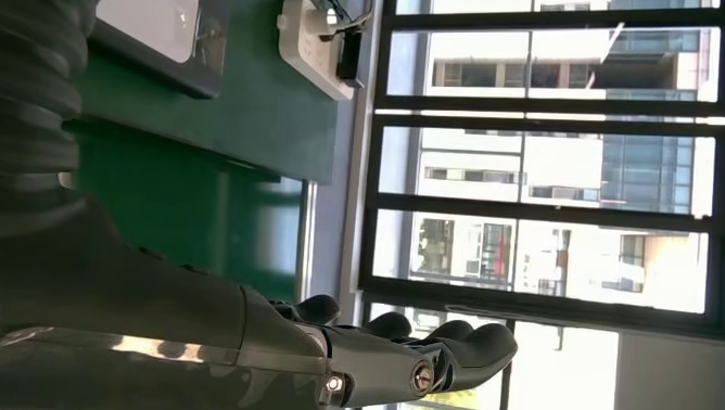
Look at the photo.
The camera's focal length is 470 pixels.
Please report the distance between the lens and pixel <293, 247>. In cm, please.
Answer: I'd estimate 85.8 centimeters.
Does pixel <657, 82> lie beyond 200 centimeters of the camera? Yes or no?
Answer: yes
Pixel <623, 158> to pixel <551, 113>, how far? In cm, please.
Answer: Best guess: 50.0 centimeters.
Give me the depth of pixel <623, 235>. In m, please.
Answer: Estimated at 2.638 meters.
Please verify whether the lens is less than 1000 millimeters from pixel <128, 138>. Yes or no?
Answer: yes
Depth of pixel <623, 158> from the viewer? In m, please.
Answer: It's about 2.661 meters away.
